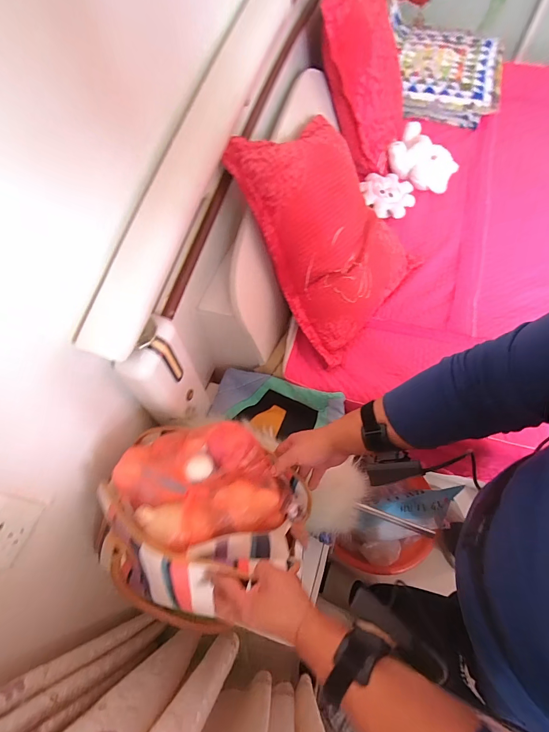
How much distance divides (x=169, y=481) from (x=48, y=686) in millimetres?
344

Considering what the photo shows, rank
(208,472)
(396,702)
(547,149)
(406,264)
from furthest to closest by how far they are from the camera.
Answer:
(547,149) → (406,264) → (208,472) → (396,702)

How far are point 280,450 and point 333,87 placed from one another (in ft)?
3.285

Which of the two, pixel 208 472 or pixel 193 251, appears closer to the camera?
pixel 208 472

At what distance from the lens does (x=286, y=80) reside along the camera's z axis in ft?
3.204

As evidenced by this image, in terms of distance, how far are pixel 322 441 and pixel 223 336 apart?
17.86 inches

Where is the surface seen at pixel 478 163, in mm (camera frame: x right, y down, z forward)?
(718, -702, 1299)

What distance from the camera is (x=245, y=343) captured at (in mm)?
878

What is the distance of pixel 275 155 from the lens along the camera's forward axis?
69.1cm

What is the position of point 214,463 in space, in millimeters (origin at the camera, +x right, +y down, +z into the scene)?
(-92, 150, 498)

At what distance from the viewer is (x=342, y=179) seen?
0.798 meters

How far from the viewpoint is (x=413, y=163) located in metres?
1.155

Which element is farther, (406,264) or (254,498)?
(406,264)

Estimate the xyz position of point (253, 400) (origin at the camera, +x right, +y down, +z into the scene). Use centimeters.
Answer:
(-5.3, 8.8, 79.7)

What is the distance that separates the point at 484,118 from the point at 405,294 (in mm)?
1028

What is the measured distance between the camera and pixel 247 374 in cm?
82.3

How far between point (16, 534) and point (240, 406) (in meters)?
0.473

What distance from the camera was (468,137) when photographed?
1.408 meters

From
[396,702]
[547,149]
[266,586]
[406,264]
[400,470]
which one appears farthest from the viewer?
[547,149]

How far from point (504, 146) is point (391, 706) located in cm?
173.9

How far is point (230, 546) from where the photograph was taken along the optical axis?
0.435 m

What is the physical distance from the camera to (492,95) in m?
1.504

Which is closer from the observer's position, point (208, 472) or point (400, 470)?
point (400, 470)
